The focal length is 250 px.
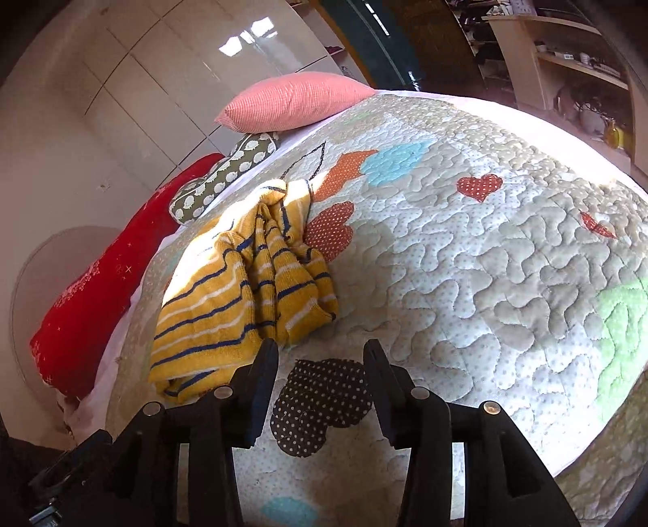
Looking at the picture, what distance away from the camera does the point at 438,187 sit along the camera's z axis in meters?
0.204

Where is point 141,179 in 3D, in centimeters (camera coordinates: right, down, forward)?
(-185.2, -102.9, 193.6)

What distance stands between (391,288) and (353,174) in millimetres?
194

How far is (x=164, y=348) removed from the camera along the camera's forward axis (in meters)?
0.214

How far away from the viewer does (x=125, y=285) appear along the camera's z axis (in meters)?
0.664

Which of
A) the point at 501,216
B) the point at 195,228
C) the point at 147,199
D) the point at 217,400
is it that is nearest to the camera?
the point at 217,400

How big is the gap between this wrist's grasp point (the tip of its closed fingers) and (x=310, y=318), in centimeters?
4.3

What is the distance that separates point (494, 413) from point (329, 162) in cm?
39.4

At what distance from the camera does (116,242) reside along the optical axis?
0.670 m

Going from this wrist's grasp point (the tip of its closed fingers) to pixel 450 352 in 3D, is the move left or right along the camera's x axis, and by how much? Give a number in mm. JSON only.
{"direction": "right", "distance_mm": 69}

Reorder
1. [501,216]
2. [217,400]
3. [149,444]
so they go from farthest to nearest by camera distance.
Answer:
1. [501,216]
2. [217,400]
3. [149,444]

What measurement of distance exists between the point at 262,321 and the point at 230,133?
7.417ft

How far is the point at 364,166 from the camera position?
0.300 m

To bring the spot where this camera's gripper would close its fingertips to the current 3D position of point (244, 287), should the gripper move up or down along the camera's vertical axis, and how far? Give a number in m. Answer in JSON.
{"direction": "up", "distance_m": 0.030}

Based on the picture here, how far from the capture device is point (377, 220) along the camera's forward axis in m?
0.223

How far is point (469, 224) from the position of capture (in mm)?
160

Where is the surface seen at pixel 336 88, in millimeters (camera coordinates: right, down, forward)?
(44, -515, 526)

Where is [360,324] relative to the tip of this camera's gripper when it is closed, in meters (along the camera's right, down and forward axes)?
(0.027, -0.005, 0.039)

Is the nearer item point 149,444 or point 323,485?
point 149,444

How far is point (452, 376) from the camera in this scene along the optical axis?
0.108 m

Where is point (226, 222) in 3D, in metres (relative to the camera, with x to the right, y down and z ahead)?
(-0.103, -0.062, 0.256)

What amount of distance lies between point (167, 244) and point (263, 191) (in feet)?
2.012

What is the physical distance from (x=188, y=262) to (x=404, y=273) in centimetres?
26.1

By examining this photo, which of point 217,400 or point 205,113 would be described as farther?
point 205,113

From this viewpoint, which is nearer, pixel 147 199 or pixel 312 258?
pixel 312 258

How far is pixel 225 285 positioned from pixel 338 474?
0.185m

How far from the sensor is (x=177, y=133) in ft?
5.629
